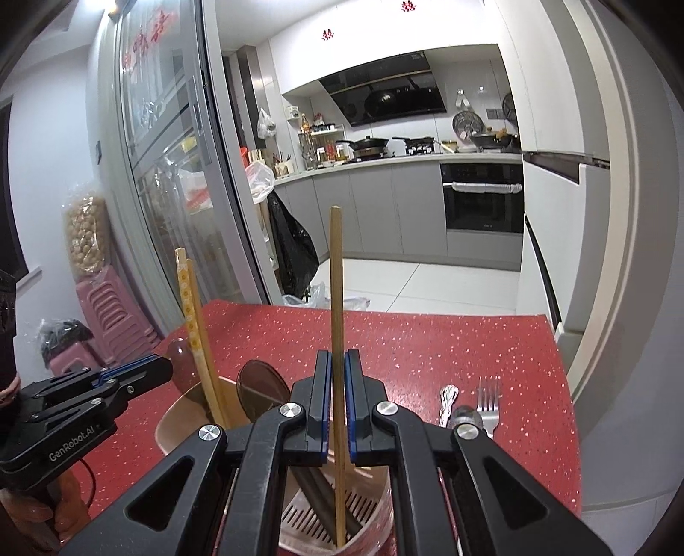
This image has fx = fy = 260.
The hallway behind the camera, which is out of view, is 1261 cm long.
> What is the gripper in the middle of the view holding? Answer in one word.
Chopstick
> How far from the camera would you say the silver utensil handle near [448, 400] is? Answer in centimeters.
25.7
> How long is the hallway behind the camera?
The hallway behind the camera is 1261 cm long.
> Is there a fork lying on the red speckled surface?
Yes, on the right side.
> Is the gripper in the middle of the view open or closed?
The gripper is closed, with its jaws pinched together.
